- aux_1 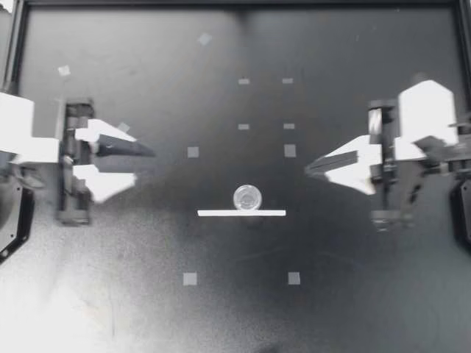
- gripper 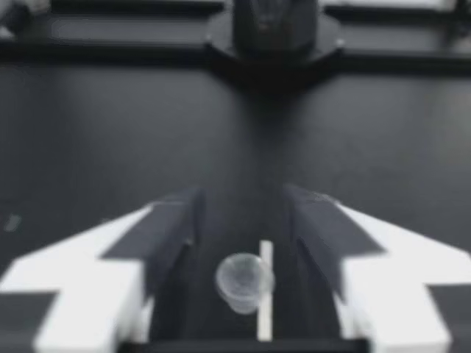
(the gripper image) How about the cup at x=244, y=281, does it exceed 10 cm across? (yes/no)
no
